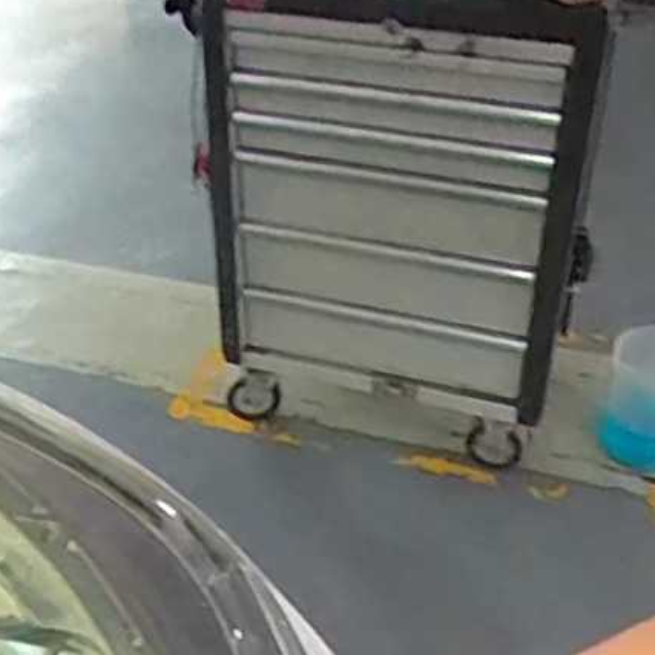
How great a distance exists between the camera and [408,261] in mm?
1763

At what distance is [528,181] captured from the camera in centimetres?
159.4

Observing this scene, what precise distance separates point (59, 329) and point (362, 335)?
747mm

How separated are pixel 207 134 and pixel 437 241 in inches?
17.47

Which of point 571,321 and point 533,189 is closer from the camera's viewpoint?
point 533,189

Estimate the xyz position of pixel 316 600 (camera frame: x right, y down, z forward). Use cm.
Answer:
(-1.9, 47.4, 166.2)

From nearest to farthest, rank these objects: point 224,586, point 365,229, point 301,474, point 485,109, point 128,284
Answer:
point 224,586 → point 485,109 → point 365,229 → point 301,474 → point 128,284

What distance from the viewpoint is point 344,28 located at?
140.6 centimetres

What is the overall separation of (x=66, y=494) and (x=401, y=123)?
1123 mm

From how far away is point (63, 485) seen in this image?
1.988ft

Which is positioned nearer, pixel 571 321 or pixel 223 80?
pixel 223 80

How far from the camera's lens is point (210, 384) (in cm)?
219.0

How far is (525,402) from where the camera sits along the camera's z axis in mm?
1941

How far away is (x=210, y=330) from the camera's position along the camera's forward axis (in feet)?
7.224

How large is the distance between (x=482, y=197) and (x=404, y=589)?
69.6 centimetres

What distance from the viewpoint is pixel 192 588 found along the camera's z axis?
565 millimetres

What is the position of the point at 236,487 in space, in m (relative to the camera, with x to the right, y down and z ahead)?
(-0.194, 0.341, 2.046)

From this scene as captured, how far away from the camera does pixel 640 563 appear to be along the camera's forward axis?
1.813 metres

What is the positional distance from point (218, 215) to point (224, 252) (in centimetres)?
8.5

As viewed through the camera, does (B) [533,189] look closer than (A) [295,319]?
Yes

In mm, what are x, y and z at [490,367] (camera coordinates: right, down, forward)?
(314, 77, 1848)

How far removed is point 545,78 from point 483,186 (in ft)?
0.853

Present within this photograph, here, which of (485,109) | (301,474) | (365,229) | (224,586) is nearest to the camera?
(224,586)
